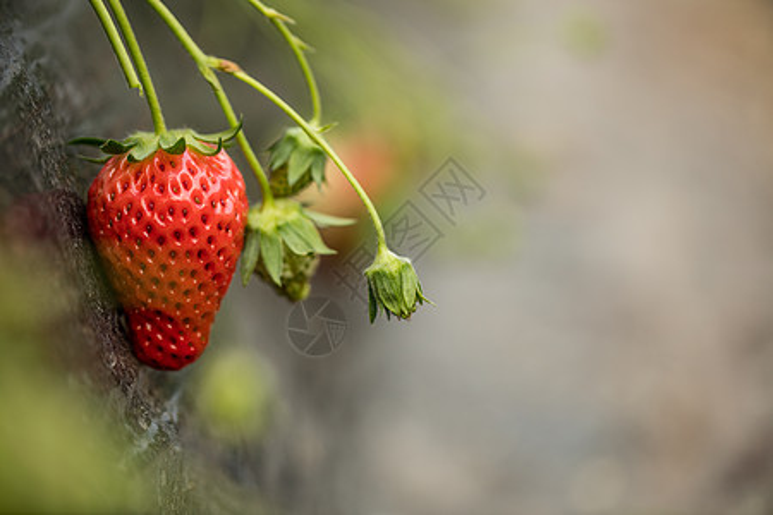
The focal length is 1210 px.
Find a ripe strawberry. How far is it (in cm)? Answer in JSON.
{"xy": [169, 241], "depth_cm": 22.9}
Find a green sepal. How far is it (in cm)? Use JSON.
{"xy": [164, 143], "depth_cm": 22.7}
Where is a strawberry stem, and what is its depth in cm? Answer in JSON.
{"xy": [316, 139], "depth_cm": 23.6}
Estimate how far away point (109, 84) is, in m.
0.31
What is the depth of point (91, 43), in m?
0.30
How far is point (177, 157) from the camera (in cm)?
23.0
